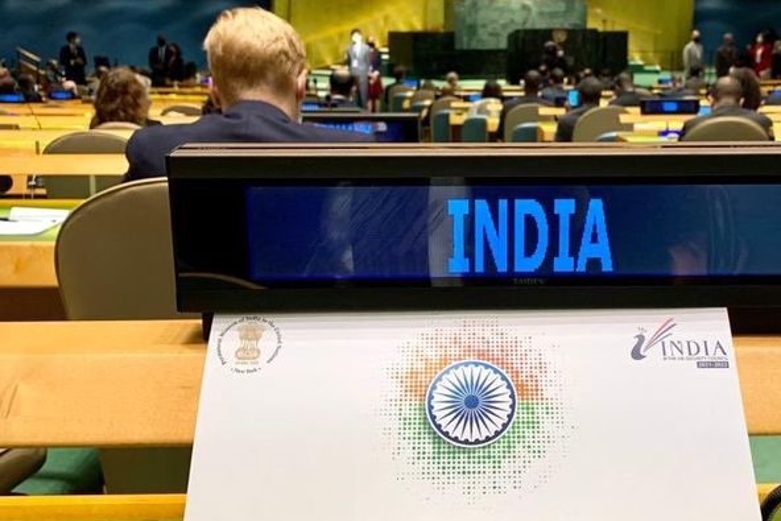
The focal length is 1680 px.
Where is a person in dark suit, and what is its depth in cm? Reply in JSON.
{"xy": [240, 94], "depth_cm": 298.1}
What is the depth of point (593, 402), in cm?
162.6
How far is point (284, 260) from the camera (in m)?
1.63
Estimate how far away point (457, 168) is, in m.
1.62
